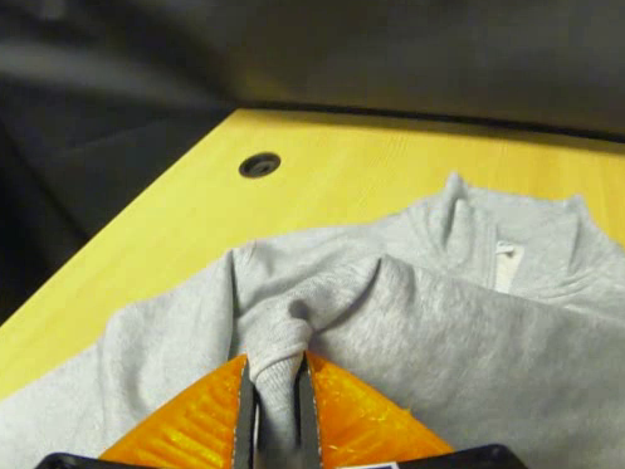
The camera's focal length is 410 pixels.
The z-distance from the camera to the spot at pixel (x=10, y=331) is 32.6 centimeters.
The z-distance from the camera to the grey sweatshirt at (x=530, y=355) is 17.6 centimeters.
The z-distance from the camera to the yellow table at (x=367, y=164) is 44.6 centimeters.
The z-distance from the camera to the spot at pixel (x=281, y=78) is 46.6 centimeters.
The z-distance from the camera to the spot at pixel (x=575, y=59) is 30.7 centimeters.
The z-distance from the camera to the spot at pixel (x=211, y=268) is 34.5 centimeters.
